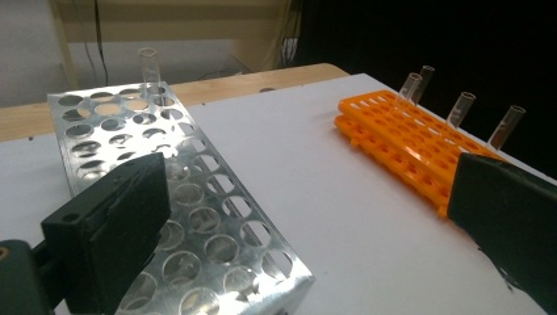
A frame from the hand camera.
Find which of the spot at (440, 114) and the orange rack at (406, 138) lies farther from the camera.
spot at (440, 114)
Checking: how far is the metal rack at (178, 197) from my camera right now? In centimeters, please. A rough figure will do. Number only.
18
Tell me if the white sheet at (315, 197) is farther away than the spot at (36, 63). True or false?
false
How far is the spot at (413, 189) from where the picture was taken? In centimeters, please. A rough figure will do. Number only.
36
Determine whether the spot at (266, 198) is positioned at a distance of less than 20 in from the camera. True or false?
true
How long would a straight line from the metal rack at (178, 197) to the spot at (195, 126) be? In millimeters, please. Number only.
83
